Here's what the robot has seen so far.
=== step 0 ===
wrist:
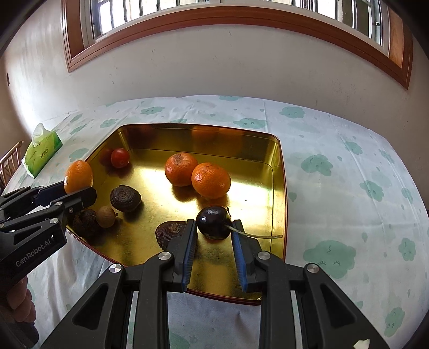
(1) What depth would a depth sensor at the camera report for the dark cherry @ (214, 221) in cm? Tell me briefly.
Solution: Roughly 11.0 centimeters.
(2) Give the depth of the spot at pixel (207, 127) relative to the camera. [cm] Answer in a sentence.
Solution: I'd say 20.7 centimeters.
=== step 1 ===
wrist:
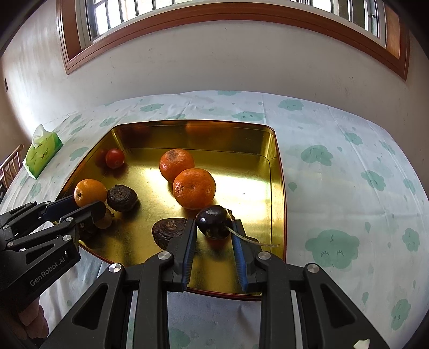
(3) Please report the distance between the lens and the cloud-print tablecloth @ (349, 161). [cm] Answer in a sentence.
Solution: It's roughly 20.6 centimeters from the lens.
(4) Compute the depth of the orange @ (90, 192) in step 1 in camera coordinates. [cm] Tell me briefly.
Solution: Depth: 13.6 centimeters.
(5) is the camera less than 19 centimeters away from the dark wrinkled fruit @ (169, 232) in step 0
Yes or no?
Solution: yes
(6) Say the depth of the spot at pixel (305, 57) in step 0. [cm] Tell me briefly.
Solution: Maybe 33.7 centimeters.
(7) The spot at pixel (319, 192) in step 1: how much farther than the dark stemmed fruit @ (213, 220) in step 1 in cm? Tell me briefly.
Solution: About 6.3 centimeters further away.
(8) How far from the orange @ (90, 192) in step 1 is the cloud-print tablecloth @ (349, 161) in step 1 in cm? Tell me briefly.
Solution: About 36.3 centimeters.
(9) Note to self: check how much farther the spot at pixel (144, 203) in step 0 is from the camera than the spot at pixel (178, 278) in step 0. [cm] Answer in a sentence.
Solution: It's 11.9 centimeters farther away.
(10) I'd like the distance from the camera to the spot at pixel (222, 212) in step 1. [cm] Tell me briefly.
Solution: Close to 11.2 centimeters.
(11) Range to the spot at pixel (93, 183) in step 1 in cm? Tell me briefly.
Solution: Maybe 14.4 centimeters.
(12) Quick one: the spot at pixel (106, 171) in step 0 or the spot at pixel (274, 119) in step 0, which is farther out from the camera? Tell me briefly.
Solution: Farther: the spot at pixel (274, 119) in step 0
